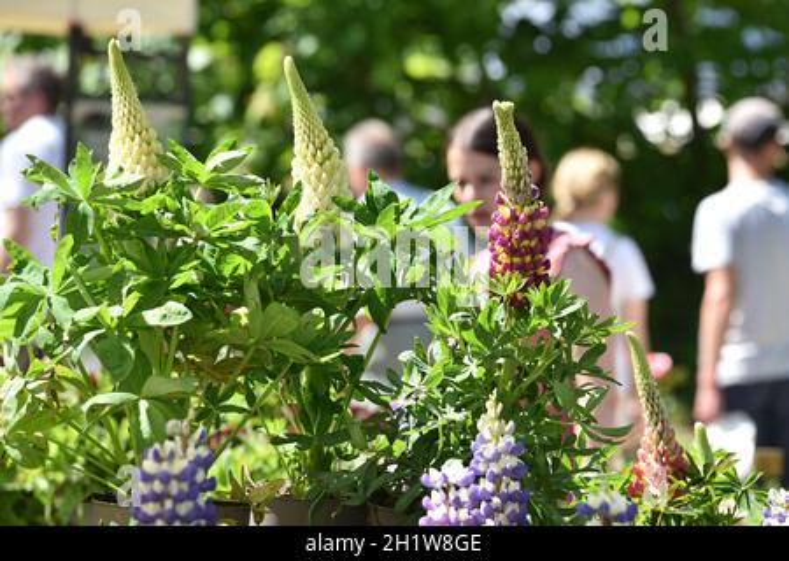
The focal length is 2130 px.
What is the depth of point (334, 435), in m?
2.534
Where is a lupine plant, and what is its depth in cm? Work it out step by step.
Pixel: (504, 365)
Edges: (416, 509), (511, 113)
Span in pixels = √((511 − 416)² + (509 − 113)²) = 407 px
Real span ≈ 46.9 cm
Distance from the camera = focal length × real span / span in pixels = 2130 × 46.9 / 407 = 245.4 cm
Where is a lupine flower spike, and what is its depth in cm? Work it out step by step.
Pixel: (518, 213)
Edges: (505, 102), (523, 304)
Span in pixels = √((523 − 505)² + (304 − 102)²) = 203 px
Real span ≈ 23.7 cm
Distance from the camera = focal length × real span / span in pixels = 2130 × 23.7 / 203 = 248.7 cm
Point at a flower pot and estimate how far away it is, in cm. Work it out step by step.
Pixel: (121, 514)
Edges: (83, 512), (249, 514)
Span in pixels = √((249 − 83)² + (514 − 512)²) = 166 px
Real span ≈ 19.7 cm
Distance from the camera = focal length × real span / span in pixels = 2130 × 19.7 / 166 = 252.8 cm
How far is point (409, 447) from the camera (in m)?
2.476
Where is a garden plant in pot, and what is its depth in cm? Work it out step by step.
Pixel: (341, 293)
Edges: (291, 62), (319, 518)
Span in pixels = √((319 − 291)² + (518 − 62)²) = 457 px
Real span ≈ 54.8 cm
Distance from the camera = focal length × real span / span in pixels = 2130 × 54.8 / 457 = 255.4 cm
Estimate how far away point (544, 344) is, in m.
2.446
